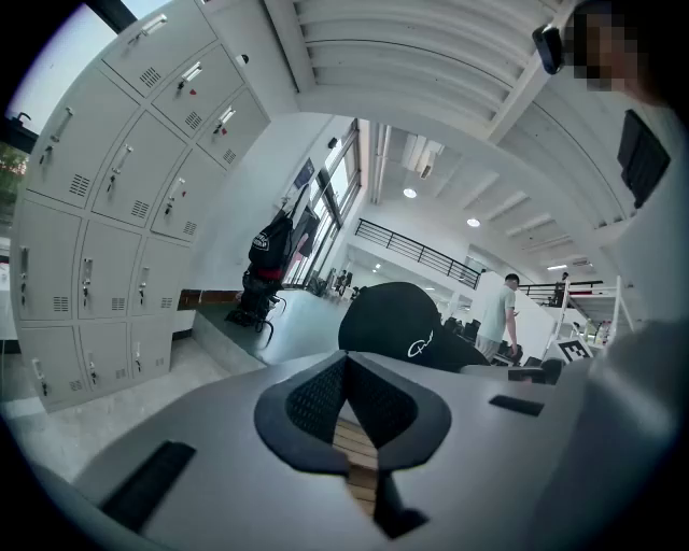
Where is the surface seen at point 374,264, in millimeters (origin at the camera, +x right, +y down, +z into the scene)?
(1288, -431, 7122)

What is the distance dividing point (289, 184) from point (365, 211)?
18.326ft

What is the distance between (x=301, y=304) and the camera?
11.805 feet

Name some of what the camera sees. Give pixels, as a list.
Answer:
- cap (402, 322)

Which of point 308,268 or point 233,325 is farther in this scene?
point 308,268

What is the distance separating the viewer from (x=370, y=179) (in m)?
5.56

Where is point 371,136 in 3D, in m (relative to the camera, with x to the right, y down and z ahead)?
(0.728, -3.748, 3.597)

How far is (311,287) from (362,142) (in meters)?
4.66

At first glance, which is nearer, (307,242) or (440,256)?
(307,242)

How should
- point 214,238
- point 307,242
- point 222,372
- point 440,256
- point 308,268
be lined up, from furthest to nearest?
point 440,256 → point 308,268 → point 307,242 → point 214,238 → point 222,372

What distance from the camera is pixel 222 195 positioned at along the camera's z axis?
1.14m

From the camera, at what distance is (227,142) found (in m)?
0.61

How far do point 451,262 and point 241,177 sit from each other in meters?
7.57

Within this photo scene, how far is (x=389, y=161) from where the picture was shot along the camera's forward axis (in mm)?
5063

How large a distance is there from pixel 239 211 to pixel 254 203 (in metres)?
0.21

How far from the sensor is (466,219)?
6167 mm

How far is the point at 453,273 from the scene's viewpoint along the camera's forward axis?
630.1cm

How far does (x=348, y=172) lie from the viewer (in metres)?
4.57
